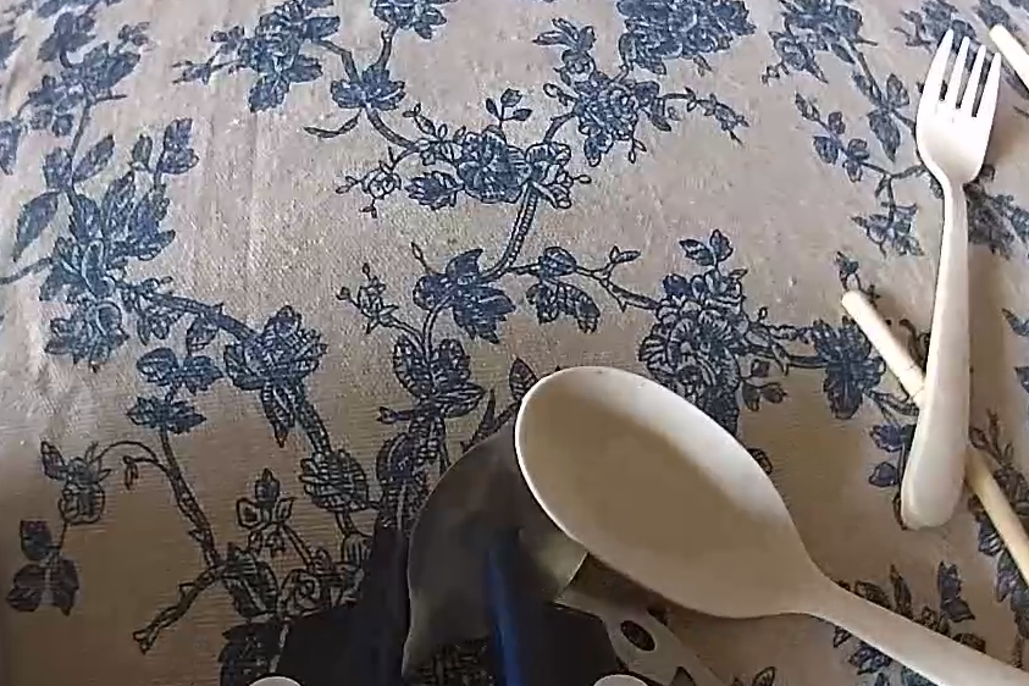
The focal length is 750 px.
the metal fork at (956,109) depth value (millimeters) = 178
